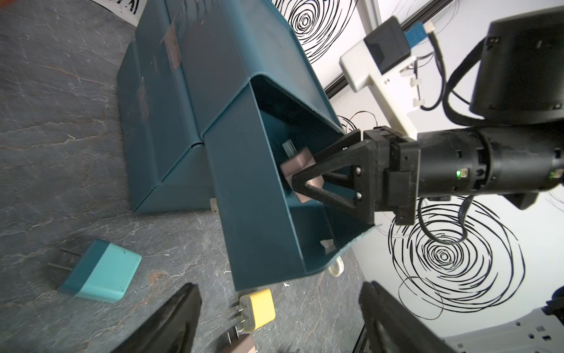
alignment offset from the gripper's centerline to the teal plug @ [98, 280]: 15.8 centimeters to the left / 6.3 centimeters down
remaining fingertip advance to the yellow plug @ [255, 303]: 11.3 centimeters
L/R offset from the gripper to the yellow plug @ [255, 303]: 3.4 centimeters to the left
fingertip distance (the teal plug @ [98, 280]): 17.8 centimeters
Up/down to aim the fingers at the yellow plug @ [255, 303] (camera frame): Down
